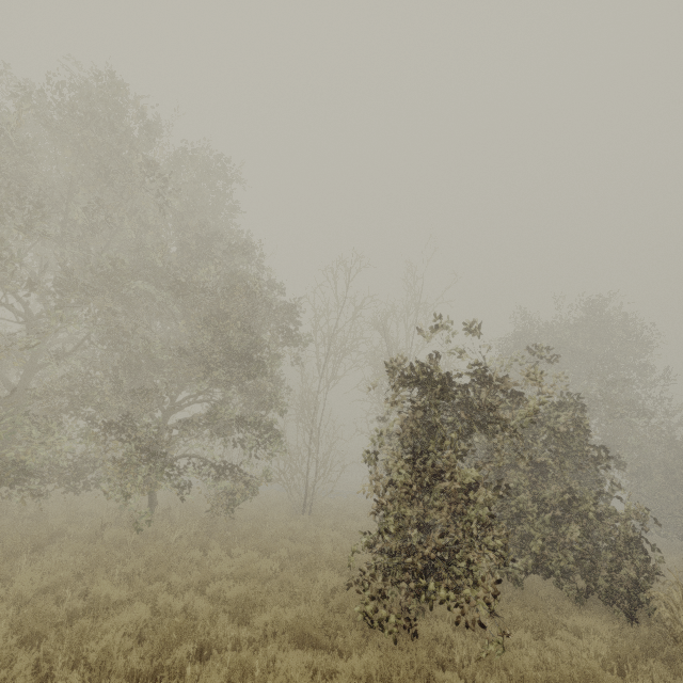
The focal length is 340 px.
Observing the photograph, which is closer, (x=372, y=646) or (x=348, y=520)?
(x=372, y=646)

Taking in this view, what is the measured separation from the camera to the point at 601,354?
66.3 feet

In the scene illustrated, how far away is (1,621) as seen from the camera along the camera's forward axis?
4840 mm

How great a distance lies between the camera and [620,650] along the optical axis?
19.2 feet

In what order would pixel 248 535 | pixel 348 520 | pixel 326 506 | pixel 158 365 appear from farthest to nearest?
1. pixel 326 506
2. pixel 348 520
3. pixel 158 365
4. pixel 248 535

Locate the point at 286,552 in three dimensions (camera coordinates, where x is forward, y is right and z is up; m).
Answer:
(10.62, -1.71, -6.55)

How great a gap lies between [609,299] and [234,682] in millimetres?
23470

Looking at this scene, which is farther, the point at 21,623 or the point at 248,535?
the point at 248,535

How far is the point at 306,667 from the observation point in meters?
5.05

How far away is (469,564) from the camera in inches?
221

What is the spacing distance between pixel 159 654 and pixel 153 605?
2.02 metres

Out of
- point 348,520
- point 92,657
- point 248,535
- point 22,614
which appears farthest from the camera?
point 348,520

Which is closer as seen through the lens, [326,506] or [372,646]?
[372,646]

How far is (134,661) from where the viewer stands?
4.62 m

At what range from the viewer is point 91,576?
731 cm

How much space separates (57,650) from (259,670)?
113 inches

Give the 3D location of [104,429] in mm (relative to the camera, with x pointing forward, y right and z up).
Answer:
(9586, -6665, -2471)

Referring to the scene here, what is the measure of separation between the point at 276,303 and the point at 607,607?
46.0 ft

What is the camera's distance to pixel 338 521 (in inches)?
634

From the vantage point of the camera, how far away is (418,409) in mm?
5770

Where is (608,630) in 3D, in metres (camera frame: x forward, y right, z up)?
(7.41, 5.80, -6.27)

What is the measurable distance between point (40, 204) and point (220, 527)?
11.6 metres

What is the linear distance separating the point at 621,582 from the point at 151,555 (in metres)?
11.2
